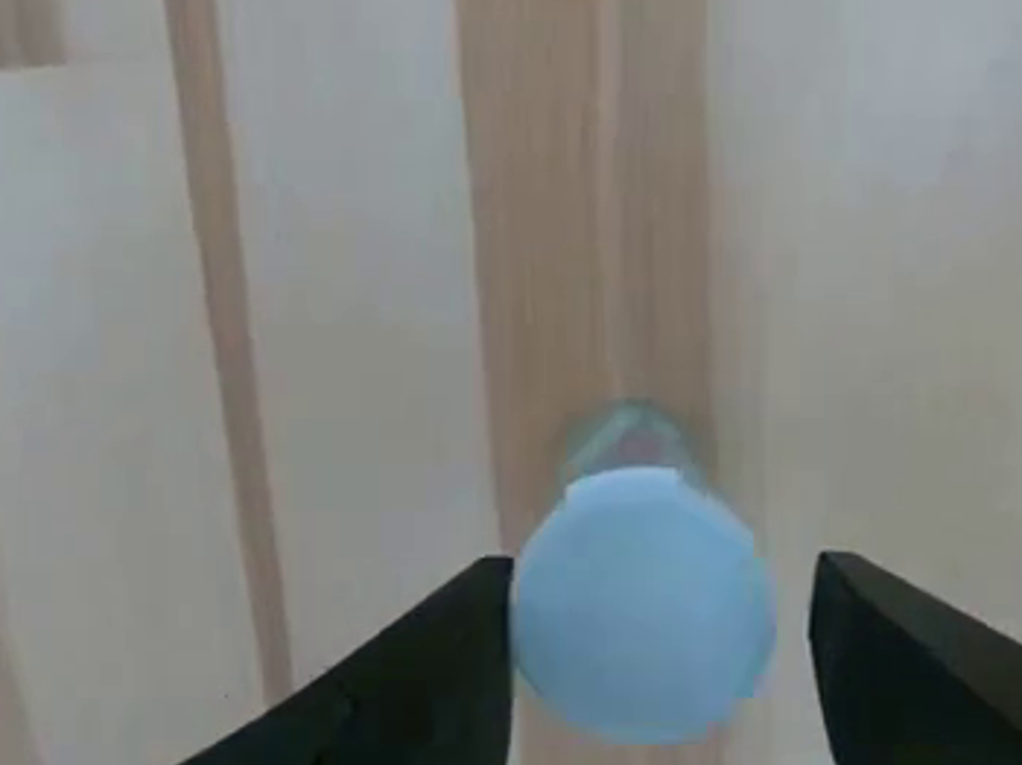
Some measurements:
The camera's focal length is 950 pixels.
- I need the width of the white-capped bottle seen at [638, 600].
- approximately 1.0in
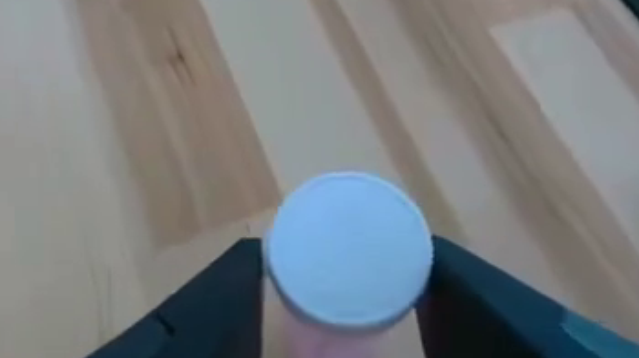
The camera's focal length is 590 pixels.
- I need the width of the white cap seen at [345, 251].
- approximately 1.0in
